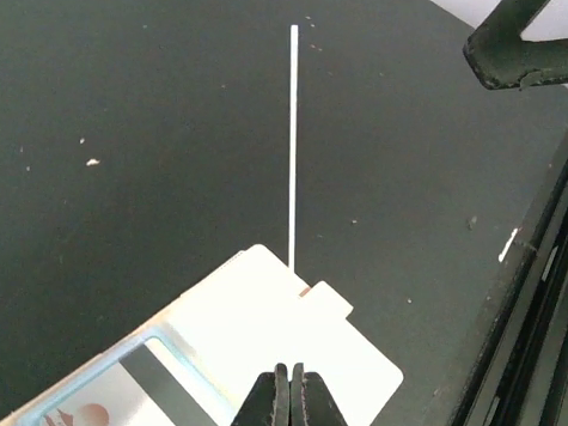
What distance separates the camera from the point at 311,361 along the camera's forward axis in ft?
0.71

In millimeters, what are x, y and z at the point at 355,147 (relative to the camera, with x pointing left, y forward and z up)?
(-53, 347, 48)

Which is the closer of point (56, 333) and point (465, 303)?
point (56, 333)

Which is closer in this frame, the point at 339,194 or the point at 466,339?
the point at 466,339

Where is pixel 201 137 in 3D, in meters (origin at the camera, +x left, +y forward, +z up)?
(0.053, 0.305, 0.049)

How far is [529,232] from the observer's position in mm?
349

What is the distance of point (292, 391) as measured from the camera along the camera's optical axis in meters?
0.08

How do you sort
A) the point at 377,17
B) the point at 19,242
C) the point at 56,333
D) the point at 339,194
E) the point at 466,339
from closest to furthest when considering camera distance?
1. the point at 56,333
2. the point at 19,242
3. the point at 466,339
4. the point at 339,194
5. the point at 377,17

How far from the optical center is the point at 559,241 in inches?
14.25

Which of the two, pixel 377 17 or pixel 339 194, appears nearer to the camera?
pixel 339 194

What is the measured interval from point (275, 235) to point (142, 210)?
0.07 m

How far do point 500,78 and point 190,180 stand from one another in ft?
0.63

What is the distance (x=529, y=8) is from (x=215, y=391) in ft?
0.57

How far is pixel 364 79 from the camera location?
416 millimetres

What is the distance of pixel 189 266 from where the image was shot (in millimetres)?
240

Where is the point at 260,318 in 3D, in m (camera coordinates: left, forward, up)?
(0.011, 0.223, -0.051)

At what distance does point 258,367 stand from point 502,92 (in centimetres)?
41.4

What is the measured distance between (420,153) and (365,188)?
2.96 inches

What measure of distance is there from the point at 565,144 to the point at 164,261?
0.42m

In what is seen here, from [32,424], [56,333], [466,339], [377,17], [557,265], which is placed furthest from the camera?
[377,17]

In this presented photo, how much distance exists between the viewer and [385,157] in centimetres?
35.1

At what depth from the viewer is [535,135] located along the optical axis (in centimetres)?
44.7

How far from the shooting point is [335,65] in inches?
16.40
